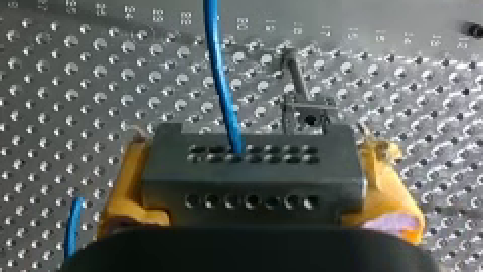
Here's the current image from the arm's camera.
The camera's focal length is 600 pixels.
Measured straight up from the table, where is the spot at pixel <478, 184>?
0 cm
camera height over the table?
43 cm
